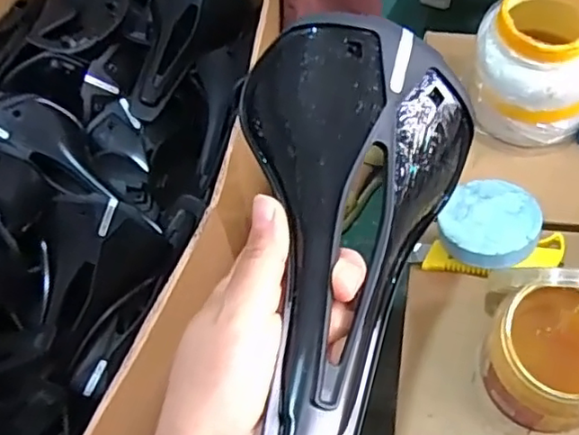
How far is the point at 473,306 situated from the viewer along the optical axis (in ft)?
1.75

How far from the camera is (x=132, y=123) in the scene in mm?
798

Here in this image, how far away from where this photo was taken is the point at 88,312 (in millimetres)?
693

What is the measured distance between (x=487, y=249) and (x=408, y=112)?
24.3cm

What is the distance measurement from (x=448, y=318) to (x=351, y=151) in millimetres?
290

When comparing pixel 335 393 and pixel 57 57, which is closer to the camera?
pixel 335 393

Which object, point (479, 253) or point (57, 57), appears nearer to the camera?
point (479, 253)

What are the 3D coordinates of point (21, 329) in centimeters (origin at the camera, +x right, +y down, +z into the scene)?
(-28.4, 12.2, 72.4)

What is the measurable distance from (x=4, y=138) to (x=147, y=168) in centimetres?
15.0

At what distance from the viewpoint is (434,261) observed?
1.821 ft

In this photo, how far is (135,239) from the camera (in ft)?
2.29

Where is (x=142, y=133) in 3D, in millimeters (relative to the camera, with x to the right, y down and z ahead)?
(-176, -104, 800)

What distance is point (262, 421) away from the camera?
0.819ft

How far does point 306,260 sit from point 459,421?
0.30m

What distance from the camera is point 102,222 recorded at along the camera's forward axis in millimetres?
677

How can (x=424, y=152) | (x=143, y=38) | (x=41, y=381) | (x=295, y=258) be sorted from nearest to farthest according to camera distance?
1. (x=295, y=258)
2. (x=424, y=152)
3. (x=41, y=381)
4. (x=143, y=38)

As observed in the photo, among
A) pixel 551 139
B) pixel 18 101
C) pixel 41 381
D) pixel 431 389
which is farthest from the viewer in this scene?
pixel 18 101

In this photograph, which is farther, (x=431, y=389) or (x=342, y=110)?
(x=431, y=389)

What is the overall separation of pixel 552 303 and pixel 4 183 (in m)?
0.60

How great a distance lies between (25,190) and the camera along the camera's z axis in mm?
751

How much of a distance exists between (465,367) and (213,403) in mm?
331

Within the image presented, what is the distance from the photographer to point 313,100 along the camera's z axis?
1.024 feet

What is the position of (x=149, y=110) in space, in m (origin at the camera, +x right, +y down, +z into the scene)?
(-0.168, -0.134, 0.805)
